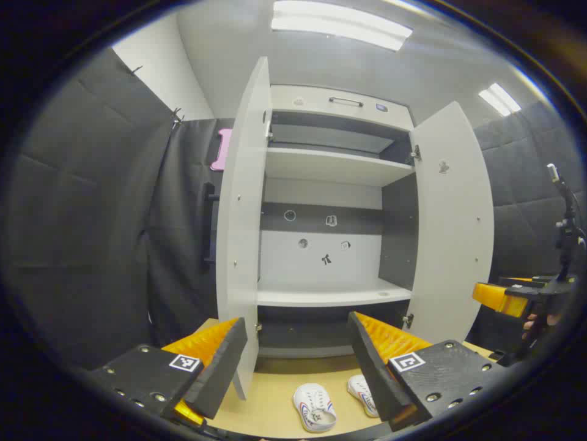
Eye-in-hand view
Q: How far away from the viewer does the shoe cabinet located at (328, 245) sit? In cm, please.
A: approx. 76.6 cm
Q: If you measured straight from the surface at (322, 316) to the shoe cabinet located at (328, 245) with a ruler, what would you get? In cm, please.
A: approx. 35.6 cm
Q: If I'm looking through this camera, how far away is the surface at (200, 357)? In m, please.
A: approx. 0.080 m
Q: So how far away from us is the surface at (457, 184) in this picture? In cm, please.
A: approx. 35.9 cm
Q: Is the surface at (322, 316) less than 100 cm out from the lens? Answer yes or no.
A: yes
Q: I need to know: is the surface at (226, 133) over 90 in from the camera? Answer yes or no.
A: no
